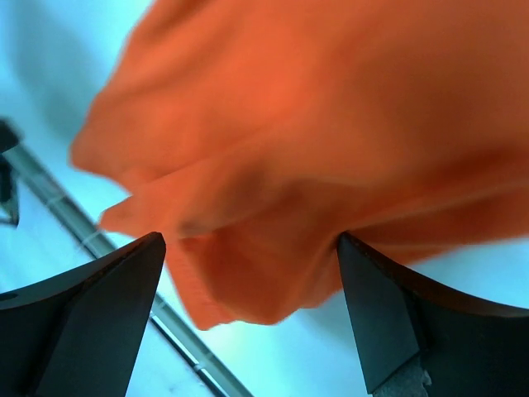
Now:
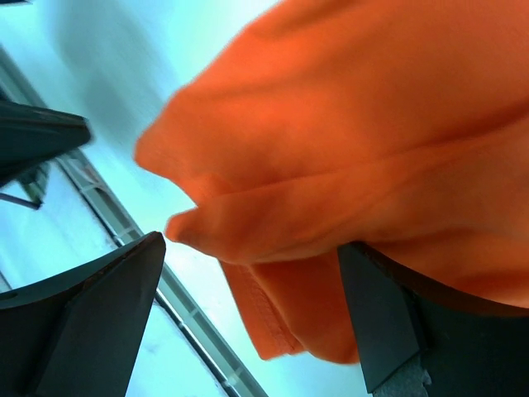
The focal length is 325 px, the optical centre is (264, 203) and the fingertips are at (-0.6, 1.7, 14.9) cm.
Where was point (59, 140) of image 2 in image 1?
out of view
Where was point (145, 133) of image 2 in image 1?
[77, 137]
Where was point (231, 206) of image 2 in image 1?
[152, 192]
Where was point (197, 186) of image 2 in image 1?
[126, 179]
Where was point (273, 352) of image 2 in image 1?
[208, 322]
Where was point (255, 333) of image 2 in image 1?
[189, 307]
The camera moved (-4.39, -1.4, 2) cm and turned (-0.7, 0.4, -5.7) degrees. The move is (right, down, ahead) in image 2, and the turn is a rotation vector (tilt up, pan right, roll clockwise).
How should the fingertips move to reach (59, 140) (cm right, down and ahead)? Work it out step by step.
Match in image 1: out of view, so can't triangulate
Estimated depth: about 13.0 cm
Right of the camera = (x - centre x) * depth / focal length = (59 - 264) * 13.0 / 325 = -8.2 cm
Down from the camera = (y - centre y) * depth / focal length = (140 - 203) * 13.0 / 325 = -2.5 cm
From the fingertips = (right, down, depth) - fingertips = (-8.2, -2.5, 13.0) - (-0.6, 1.7, 14.9) = (-7.6, -4.2, -1.9) cm
Between the fingers? no
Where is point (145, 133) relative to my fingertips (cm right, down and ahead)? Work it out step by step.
Match in image 1: (77, 137)
Lens distortion: small
Corrected for the turn = (77, 137) rotated by (0.7, -0.4, 5.7) degrees = (81, 114)
Parallax in x = 81 - 145 = -64 px
Pixels from centre = 81 - 264 = -183 px
Depth = (focal length * move right - pixels from centre * move ahead) / parallax = (325 * (-4.39) - (-183) * 2) / (-64) = (-1426.75 - (-366)) / (-64) = -1060.75 / (-64) = 16.6 cm
Right of the camera = (x - centre x) * depth / focal length = (145 - 264) * 16.6 / 325 = -6.1 cm
Down from the camera = (y - centre y) * depth / focal length = (133 - 203) * 16.6 / 325 = -3.6 cm
From the fingertips = (right, down, depth) - fingertips = (-6.1, -3.6, 16.6) - (-0.6, 1.7, 14.9) = (-5.5, -5.3, 1.7) cm
Between the fingers? no
